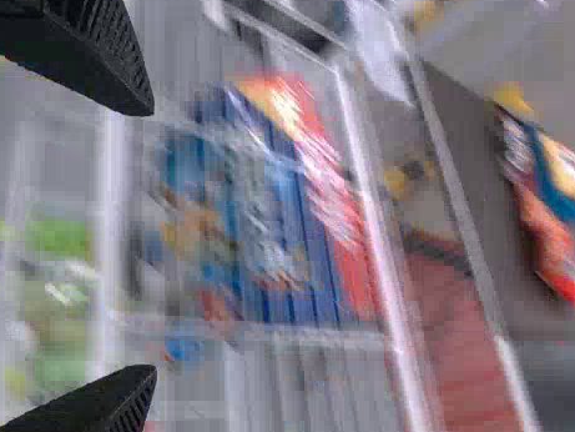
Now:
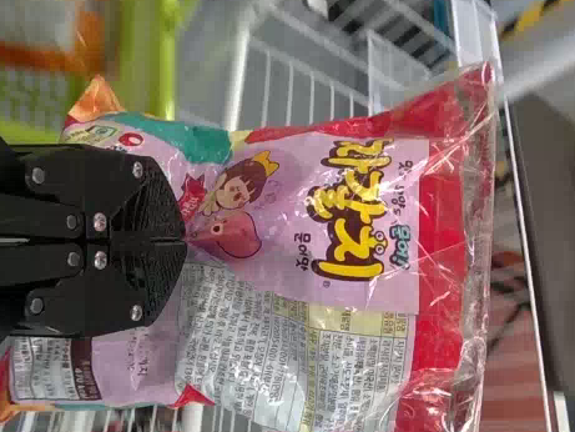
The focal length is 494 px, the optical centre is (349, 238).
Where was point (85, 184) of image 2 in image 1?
moved
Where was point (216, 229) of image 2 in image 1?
moved
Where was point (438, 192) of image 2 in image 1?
moved
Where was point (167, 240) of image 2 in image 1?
moved
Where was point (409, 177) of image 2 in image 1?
moved
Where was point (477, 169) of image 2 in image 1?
moved
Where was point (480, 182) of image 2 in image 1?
moved
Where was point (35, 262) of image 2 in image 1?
on the gripper
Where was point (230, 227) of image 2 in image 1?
moved
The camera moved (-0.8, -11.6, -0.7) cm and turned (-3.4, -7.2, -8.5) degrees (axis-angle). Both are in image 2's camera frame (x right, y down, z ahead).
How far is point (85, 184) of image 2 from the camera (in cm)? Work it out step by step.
In image 1: it moved, so can't triangulate
Estimated depth ≈ 12.8 cm
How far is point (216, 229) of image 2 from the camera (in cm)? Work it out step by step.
In image 1: it moved, so can't triangulate
Estimated depth ≈ 17.8 cm
